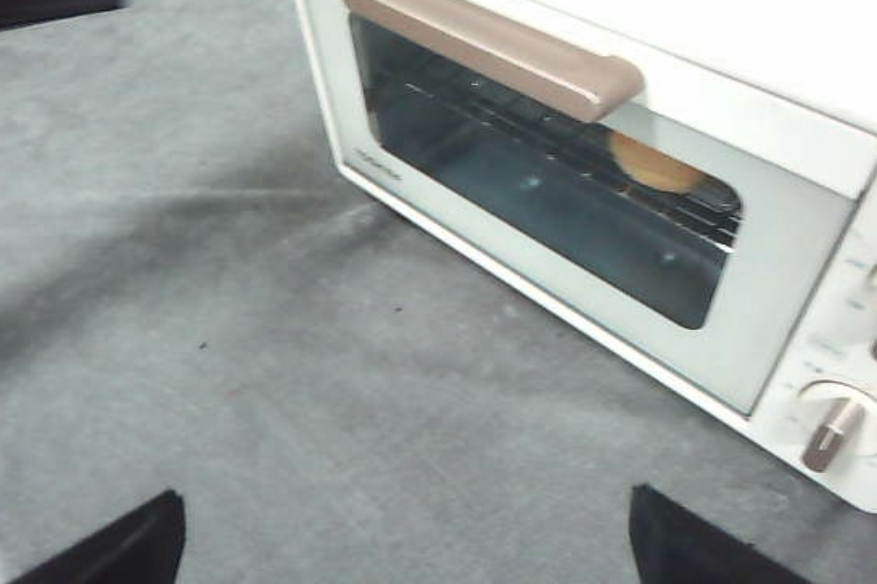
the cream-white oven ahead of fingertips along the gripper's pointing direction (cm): 18.0
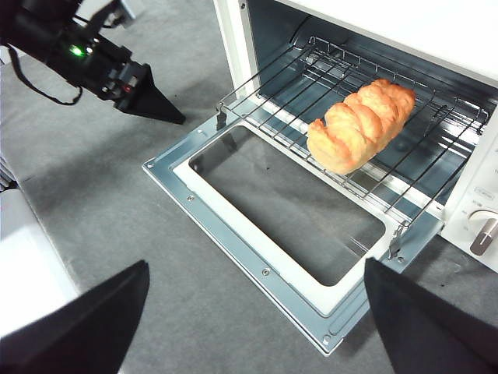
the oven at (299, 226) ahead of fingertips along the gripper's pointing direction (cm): 24.4
